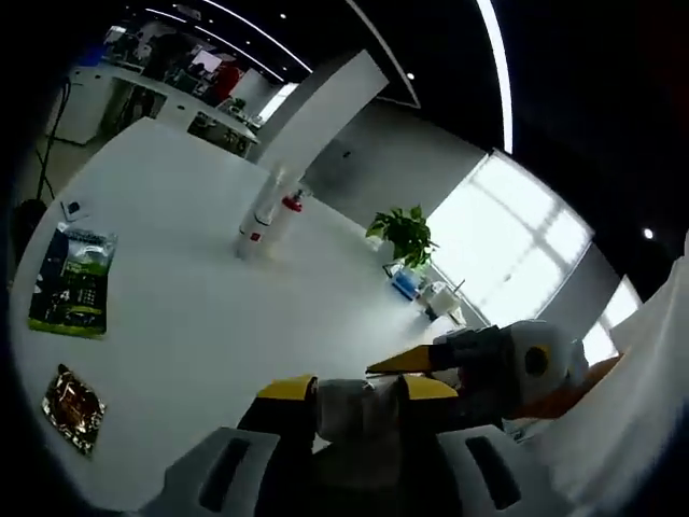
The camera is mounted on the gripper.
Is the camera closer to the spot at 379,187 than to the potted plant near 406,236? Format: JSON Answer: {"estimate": false}
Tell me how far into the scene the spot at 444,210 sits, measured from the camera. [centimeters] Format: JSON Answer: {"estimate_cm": 259.4}
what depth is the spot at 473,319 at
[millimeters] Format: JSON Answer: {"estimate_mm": 2175}
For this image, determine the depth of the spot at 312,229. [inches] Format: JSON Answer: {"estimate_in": 32.7}
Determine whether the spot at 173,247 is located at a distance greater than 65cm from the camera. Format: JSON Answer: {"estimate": false}
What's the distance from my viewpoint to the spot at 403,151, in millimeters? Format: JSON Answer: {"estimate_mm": 2874}
